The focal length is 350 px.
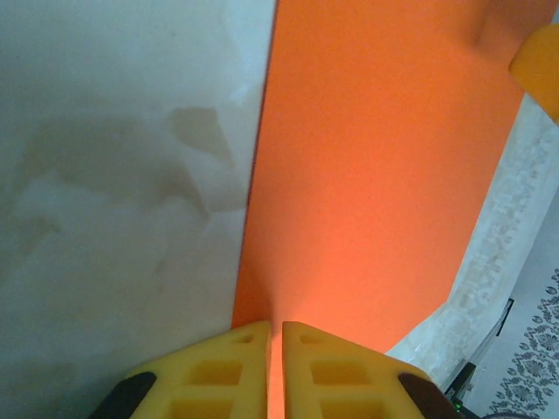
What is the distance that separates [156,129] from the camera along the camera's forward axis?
53 mm

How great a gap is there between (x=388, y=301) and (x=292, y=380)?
10.1 centimetres

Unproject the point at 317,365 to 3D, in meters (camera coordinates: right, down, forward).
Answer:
(0.009, 0.032, 0.071)

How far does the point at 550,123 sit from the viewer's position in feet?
0.921

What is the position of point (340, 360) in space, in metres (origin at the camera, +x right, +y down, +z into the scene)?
(0.014, 0.031, 0.072)

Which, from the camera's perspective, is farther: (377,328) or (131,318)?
(377,328)

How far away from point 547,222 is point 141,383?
68.6 centimetres

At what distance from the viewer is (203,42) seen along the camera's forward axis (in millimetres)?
54

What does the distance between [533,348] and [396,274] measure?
639 mm

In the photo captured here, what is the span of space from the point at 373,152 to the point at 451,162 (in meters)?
0.068

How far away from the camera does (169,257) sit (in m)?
0.063

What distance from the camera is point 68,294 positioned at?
5.3 centimetres

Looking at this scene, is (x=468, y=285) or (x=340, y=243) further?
(x=468, y=285)

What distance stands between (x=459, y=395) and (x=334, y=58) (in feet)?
1.673

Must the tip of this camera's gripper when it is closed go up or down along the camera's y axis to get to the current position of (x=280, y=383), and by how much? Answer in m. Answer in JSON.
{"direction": "down", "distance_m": 0.021}

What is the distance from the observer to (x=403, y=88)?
9.9 centimetres

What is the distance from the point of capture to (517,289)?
1.970ft

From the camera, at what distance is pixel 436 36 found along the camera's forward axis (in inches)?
4.00

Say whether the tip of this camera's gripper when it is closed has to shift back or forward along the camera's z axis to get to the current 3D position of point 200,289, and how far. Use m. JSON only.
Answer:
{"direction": "back", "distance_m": 0.022}

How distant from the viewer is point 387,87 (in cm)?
9.3

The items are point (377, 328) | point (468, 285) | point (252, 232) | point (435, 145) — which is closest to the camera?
point (252, 232)

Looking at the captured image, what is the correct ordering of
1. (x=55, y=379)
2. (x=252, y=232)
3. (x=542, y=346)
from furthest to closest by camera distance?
(x=542, y=346) → (x=252, y=232) → (x=55, y=379)

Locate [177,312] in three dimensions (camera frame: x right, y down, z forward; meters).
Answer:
(-0.019, 0.020, 0.069)

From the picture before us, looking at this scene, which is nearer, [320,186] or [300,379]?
[300,379]

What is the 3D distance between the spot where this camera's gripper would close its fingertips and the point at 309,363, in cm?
2.6

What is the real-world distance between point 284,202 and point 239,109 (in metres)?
0.025

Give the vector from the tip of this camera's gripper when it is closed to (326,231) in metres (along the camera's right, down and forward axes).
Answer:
(0.014, -0.029, 0.003)
